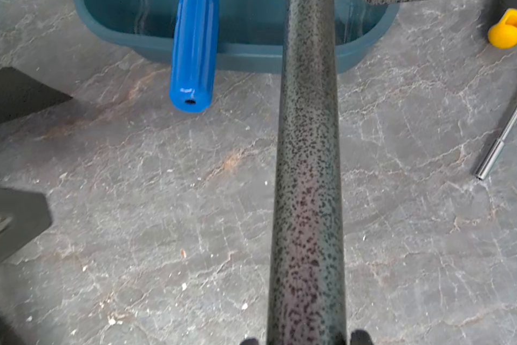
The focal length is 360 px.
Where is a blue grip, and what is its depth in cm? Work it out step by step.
Pixel: (195, 43)
Endpoints: (175, 30), (217, 33)
Apparent size = √((217 - 175)² + (33 - 30)²) = 42 px
Physical size ≈ 2.6 cm
Distance from the camera = focal length · physical size / apparent size = 360 · 2.6 / 42 = 22.3 cm
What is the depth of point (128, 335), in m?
0.298
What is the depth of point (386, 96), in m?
0.323
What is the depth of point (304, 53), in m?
0.138
